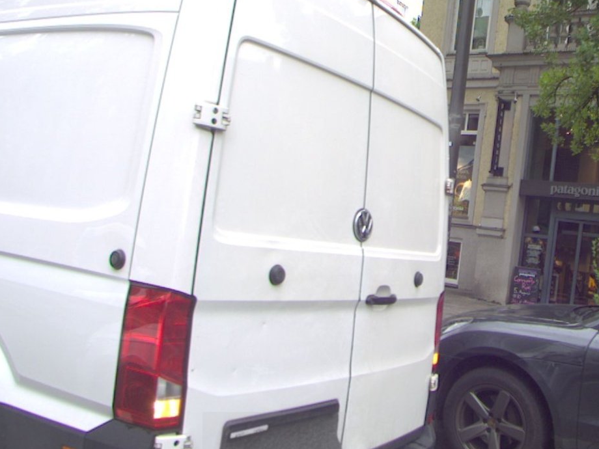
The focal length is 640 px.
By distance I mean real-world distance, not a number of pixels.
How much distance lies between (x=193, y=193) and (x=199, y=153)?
127 millimetres

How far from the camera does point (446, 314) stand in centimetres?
353

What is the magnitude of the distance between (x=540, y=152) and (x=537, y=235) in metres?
2.53

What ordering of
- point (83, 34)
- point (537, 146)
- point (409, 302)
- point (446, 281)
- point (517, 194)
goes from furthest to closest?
1. point (537, 146)
2. point (517, 194)
3. point (446, 281)
4. point (409, 302)
5. point (83, 34)

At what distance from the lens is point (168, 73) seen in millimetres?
2275

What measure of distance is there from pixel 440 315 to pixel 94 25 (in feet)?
6.83

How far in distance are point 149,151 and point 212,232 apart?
340mm

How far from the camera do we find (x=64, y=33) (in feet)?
8.75

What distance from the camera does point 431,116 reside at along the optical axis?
3167mm

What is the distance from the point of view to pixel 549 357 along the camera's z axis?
3.93m

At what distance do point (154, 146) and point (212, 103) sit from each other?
0.80 ft

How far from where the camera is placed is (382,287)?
2818 millimetres

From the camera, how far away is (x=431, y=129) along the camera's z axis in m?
3.20

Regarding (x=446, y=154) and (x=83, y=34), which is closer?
(x=83, y=34)

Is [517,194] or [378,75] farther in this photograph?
[517,194]

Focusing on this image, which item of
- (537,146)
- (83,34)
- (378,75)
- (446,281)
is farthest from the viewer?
(537,146)

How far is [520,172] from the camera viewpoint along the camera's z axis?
46.5 ft

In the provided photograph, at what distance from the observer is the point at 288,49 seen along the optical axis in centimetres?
237

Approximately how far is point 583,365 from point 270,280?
244cm

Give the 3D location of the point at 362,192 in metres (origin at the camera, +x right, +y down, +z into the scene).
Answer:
(0.27, -0.13, 2.71)

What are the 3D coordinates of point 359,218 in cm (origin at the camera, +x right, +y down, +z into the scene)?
(26, -2, 273)

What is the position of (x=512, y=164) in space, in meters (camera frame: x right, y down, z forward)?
(4.96, -1.34, 14.39)
